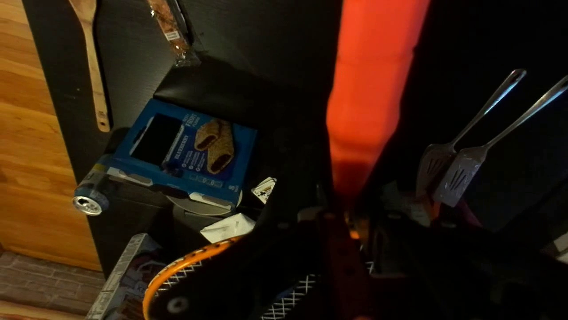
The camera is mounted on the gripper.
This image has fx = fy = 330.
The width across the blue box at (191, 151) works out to 20.7 centimeters.
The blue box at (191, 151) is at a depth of 55.8 centimeters.
